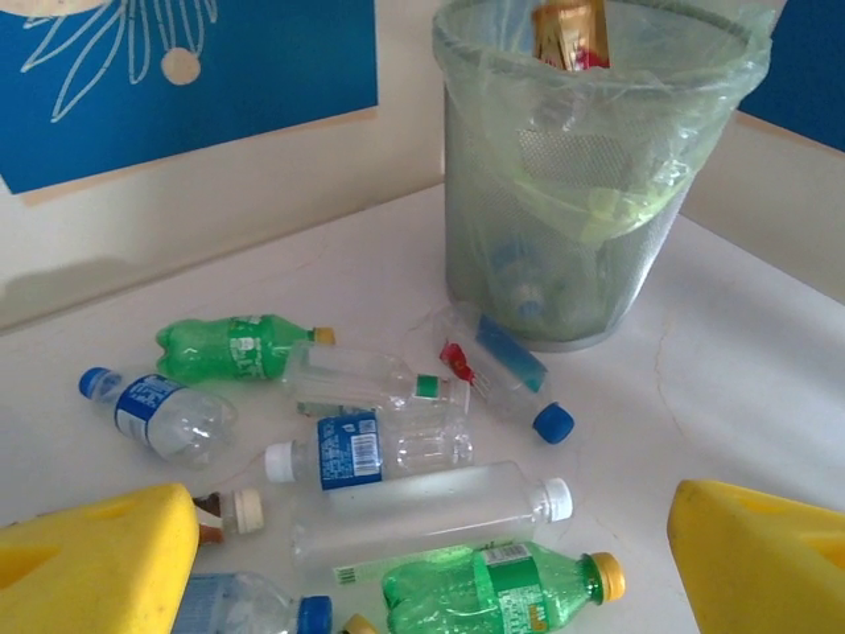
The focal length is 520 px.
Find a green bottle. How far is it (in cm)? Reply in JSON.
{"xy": [520, 588], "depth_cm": 32.1}
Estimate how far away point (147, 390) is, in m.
0.43
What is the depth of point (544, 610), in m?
0.32
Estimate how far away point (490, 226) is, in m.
0.47
